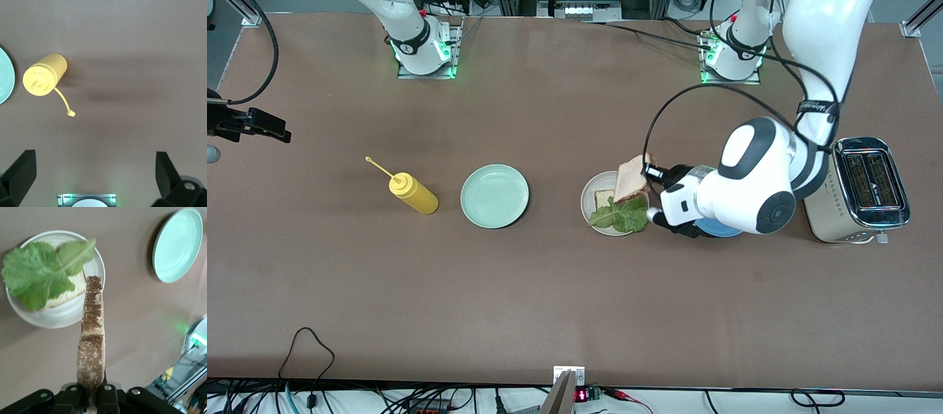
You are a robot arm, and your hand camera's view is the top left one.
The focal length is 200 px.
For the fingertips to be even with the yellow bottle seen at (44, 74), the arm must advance 0.236m.
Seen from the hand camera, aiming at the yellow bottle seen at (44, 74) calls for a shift up.
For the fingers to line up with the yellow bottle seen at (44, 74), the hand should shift 0.116m to the left.
